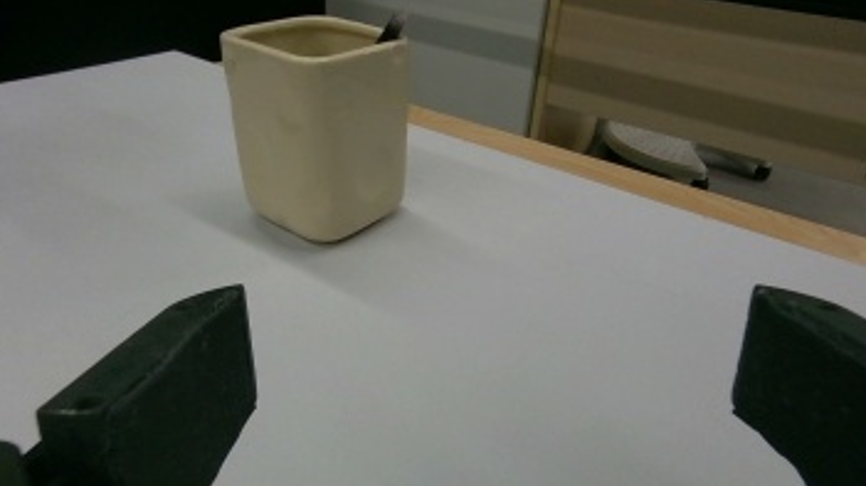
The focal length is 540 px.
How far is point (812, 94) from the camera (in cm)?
114.5
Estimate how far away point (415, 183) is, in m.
0.388
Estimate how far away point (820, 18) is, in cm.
107.2
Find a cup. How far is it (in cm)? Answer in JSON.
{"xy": [317, 82], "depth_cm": 25.3}
